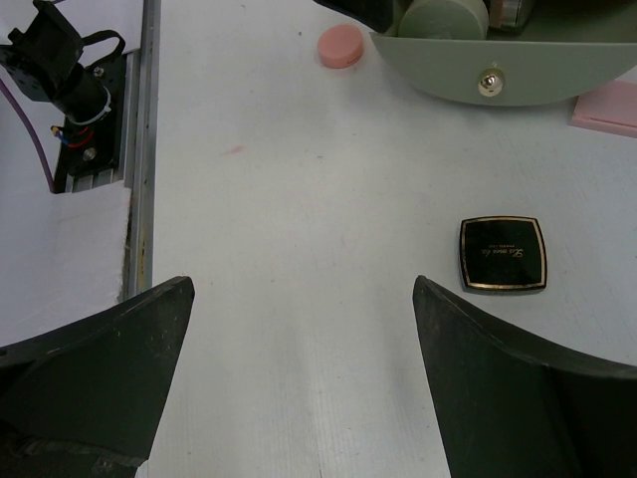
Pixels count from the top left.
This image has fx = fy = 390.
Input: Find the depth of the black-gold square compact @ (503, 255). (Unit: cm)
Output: 32.2 centimetres.
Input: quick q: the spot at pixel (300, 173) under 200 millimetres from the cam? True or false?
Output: False.
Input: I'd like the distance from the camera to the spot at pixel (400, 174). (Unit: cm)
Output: 39.5 centimetres.
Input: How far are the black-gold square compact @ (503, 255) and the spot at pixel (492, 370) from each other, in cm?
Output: 26.3 centimetres.
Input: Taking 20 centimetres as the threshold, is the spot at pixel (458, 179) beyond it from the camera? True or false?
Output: True.
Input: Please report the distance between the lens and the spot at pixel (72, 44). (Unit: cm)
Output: 44.6 centimetres.
